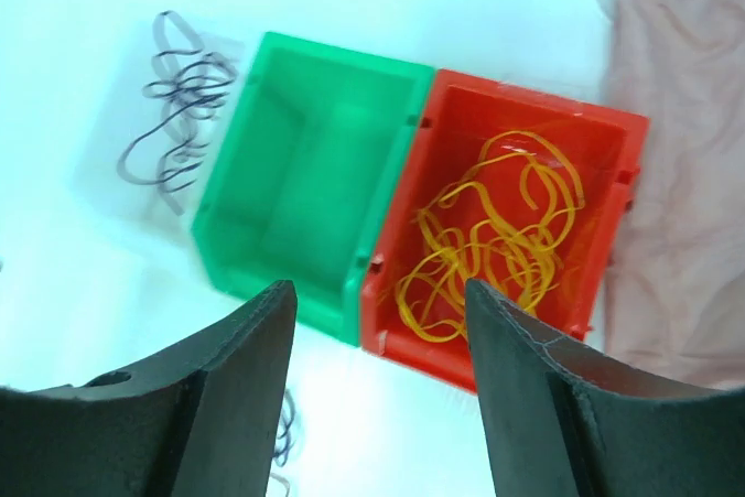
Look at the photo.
With the green tray seen at [308, 166] as the goal, is the required motion of the pink cloth seen at [730, 306] to the left or to the right in the image?

left

in the photo, does the green tray seen at [308, 166] have to go down or up to get to the pink cloth seen at [730, 306]?

down

